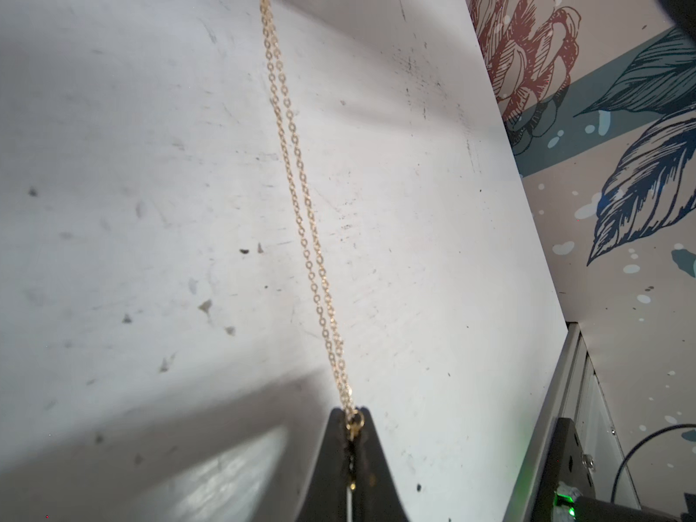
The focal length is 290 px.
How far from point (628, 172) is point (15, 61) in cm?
52.5

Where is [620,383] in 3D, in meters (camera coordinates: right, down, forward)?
(0.388, 0.163, 0.420)

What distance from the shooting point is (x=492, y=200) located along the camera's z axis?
0.955 ft

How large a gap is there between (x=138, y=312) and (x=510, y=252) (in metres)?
0.309

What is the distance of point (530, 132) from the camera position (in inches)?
17.06

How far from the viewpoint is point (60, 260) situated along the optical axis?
0.066 meters

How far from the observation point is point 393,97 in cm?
19.5

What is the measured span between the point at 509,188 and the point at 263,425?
354mm

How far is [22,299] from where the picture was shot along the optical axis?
61 millimetres

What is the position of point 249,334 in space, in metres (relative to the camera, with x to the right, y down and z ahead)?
(-0.031, 0.022, 0.093)

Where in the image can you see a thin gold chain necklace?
(341, 387)

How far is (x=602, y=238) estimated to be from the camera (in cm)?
39.7

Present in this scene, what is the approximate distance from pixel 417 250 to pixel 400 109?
93mm

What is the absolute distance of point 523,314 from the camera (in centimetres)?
28.2

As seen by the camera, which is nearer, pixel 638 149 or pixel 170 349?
pixel 170 349

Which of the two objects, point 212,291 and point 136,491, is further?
point 212,291

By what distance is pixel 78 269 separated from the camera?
2.68 inches

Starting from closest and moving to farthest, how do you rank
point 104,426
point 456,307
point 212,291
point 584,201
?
point 104,426, point 212,291, point 456,307, point 584,201
